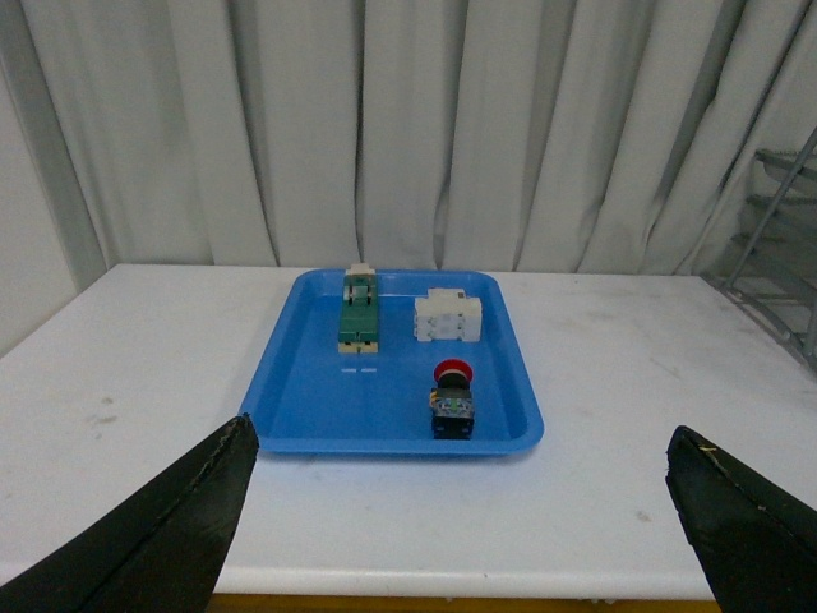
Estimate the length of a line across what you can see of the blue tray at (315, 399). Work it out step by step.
Physical size ~ 26.2 cm
Edges: (261, 361), (523, 364)
Size in pixels = sqrt((523 - 261)**2 + (364 - 361)**2) = 262 px
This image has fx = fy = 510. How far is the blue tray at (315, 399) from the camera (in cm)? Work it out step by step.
Depth = focal length * physical size / size in pixels = 510 * 26.2 / 262 = 51.0 cm
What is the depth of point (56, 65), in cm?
61.1
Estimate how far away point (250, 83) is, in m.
0.616
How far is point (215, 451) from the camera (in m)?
0.085
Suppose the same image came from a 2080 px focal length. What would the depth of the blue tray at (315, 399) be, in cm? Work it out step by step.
Depth = focal length * physical size / size in pixels = 2080 * 26.2 / 262 = 208.0 cm
